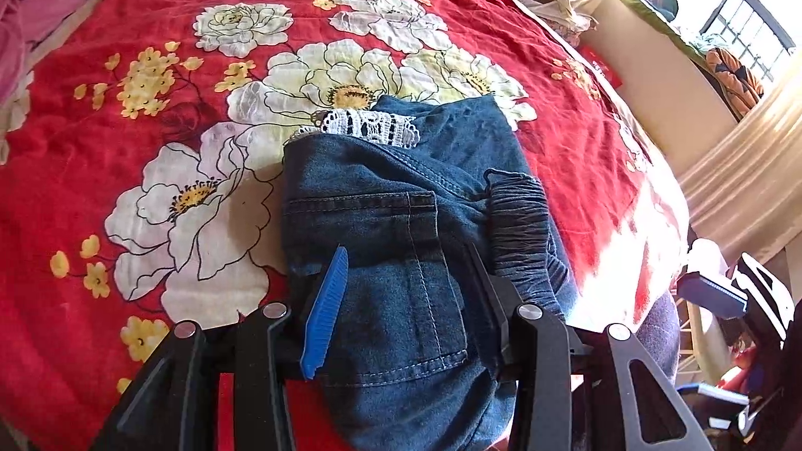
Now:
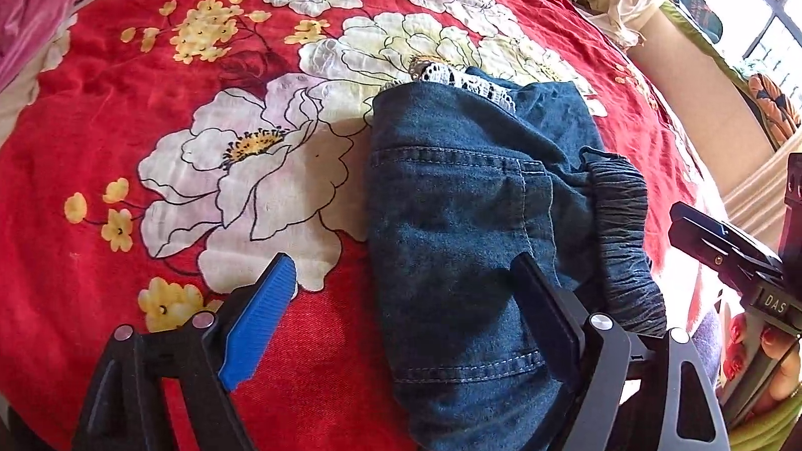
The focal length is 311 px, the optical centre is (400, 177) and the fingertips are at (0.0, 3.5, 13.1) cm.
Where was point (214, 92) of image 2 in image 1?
[157, 147]
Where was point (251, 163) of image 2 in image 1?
[192, 214]
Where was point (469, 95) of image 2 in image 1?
[356, 142]
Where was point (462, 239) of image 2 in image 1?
[358, 270]
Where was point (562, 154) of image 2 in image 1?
[465, 179]
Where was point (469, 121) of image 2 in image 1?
[358, 167]
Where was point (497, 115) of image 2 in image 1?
[383, 159]
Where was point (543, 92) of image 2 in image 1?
[453, 112]
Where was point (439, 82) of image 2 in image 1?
[331, 132]
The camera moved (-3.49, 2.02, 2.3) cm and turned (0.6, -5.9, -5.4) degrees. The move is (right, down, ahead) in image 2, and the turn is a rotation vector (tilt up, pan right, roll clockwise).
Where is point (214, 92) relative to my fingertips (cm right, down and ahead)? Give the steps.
Same point in image 1: (157, 147)
Lens distortion: large, but it has little effect on this depth
Corrected for the turn = (157, 147) rotated by (-0.6, 5.9, 5.4) degrees = (208, 133)
Disparity in y = 133 - 92 = 41 px
Pixels from centre = 133 - 177 = -44 px
Depth = (focal length * move down - pixels from centre * move ahead) / disparity = (311 * 2.02 - (-44) * 2.3) / 41 = (628.22 - (-101.2)) / 41 = 729.42 / 41 = 17.8 cm
Right of the camera: about -12.6 cm
Down from the camera: about -5.8 cm
Offset = (right, down, depth) - fingertips = (-12.6, -5.8, 17.8) - (0.0, 3.5, 13.1) = (-12.6, -9.3, 4.7) cm
Between the fingers? no
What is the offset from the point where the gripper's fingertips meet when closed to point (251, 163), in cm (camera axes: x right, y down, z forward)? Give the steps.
Same point in image 1: (192, 214)
Lens distortion: too large to triangulate
Estimated depth: about 14.5 cm
Right of the camera: about -7.6 cm
Down from the camera: about -0.8 cm
Offset = (right, down, depth) - fingertips = (-7.6, -0.8, 14.5) - (0.0, 3.5, 13.1) = (-7.6, -4.3, 1.4) cm
Between the fingers? no
